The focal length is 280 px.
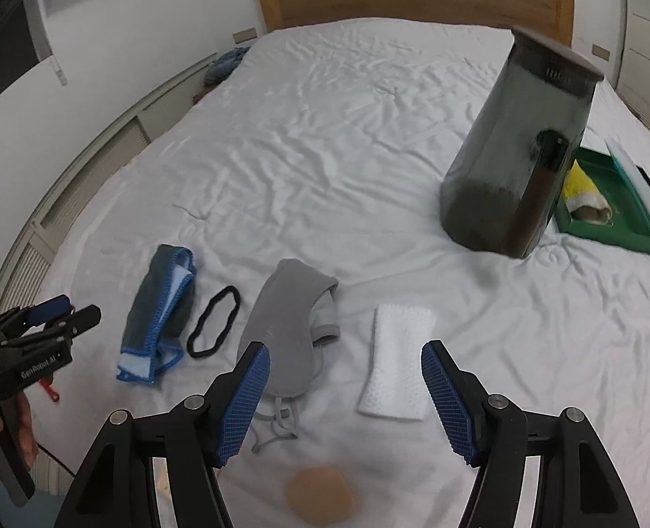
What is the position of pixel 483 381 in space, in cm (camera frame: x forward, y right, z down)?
(24.8, 16.8, 12.3)

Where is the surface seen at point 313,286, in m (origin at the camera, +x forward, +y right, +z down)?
(0.346, -0.014, 0.028)

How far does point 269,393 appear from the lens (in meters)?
0.276

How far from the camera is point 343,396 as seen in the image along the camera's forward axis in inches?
10.66

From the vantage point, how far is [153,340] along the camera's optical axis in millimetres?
282

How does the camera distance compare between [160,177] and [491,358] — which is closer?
[491,358]

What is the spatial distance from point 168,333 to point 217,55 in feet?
6.306

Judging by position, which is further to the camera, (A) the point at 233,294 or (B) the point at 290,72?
(B) the point at 290,72

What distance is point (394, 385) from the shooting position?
0.875ft

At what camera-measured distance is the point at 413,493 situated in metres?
0.196

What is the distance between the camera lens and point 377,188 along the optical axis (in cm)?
45.3

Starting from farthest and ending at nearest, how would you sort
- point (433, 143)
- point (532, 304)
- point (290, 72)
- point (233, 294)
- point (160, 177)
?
point (290, 72), point (160, 177), point (433, 143), point (233, 294), point (532, 304)

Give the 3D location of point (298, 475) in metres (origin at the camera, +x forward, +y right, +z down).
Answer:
(0.226, -0.030, 0.211)

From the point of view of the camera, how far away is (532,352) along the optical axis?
249 mm

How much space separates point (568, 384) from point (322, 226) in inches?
15.84

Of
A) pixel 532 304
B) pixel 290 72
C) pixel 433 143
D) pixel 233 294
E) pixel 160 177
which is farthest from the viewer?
pixel 290 72

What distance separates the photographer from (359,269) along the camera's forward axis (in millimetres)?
367

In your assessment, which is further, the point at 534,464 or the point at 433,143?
the point at 433,143

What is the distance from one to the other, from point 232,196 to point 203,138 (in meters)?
0.374

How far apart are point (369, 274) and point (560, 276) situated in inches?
10.85

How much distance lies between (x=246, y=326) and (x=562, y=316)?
403mm

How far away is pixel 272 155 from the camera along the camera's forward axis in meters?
0.577

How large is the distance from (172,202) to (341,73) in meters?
0.741
